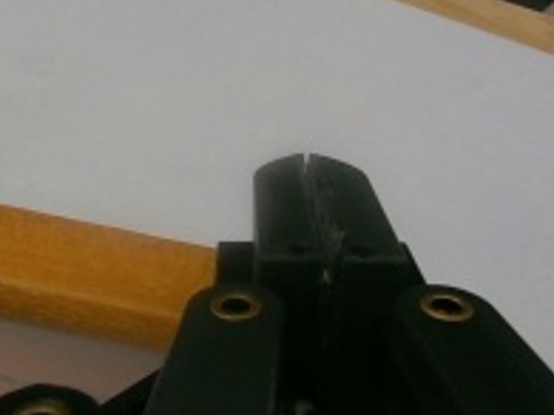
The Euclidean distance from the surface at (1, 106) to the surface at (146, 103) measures 3.3 inches.
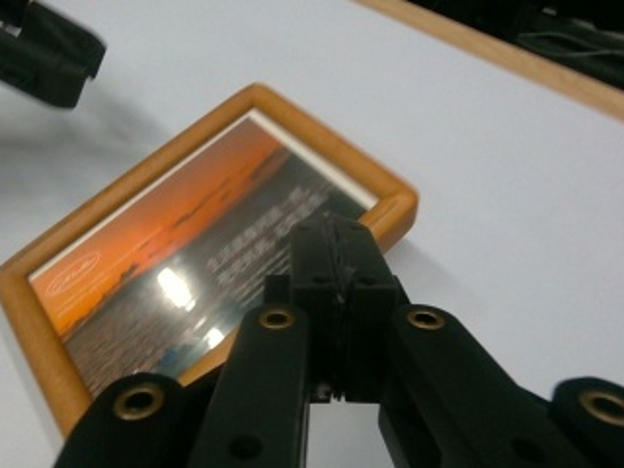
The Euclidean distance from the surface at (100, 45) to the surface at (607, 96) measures 16.4 inches.
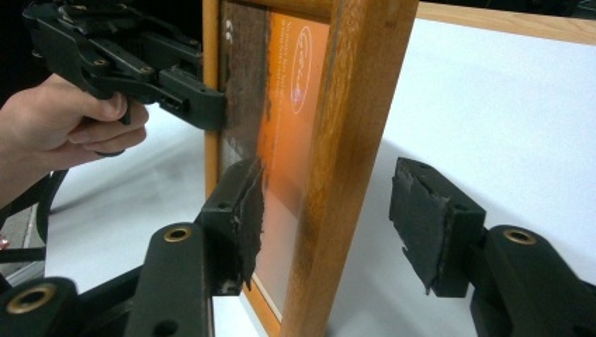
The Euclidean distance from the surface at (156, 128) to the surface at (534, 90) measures 15.8 inches.
